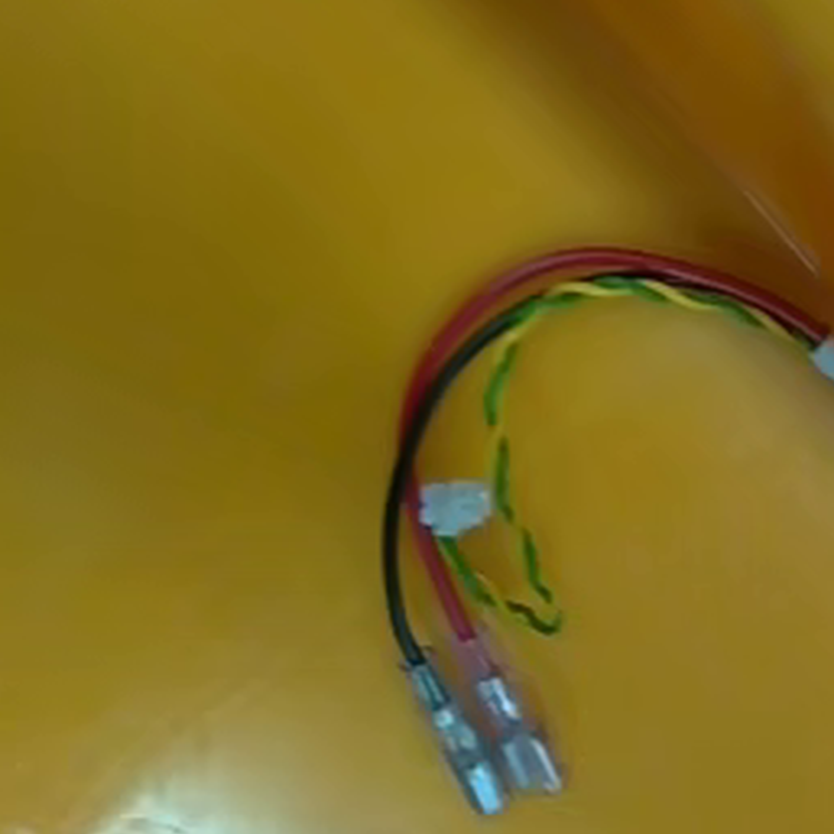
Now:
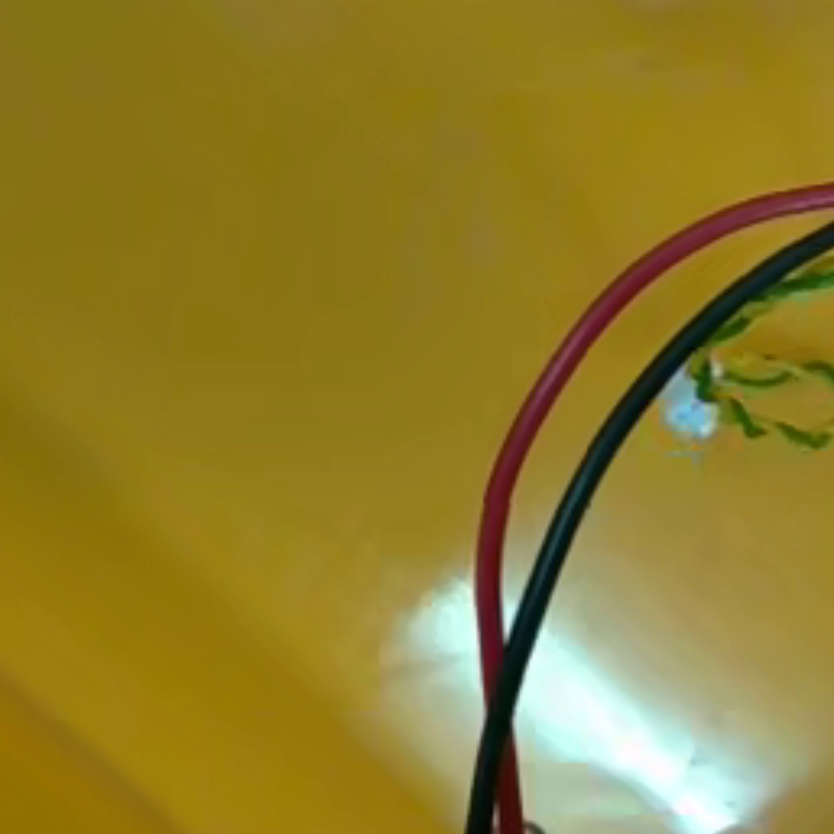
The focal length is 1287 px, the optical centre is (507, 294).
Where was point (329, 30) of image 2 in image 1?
out of view
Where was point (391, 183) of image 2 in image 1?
out of view
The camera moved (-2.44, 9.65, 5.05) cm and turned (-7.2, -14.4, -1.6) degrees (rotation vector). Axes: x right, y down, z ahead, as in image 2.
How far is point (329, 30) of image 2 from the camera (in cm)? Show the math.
In image 1: out of view, so can't triangulate
Depth by eye: about 14.1 cm
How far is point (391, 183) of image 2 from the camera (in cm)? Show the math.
In image 1: out of view, so can't triangulate
Depth by eye: about 14.6 cm
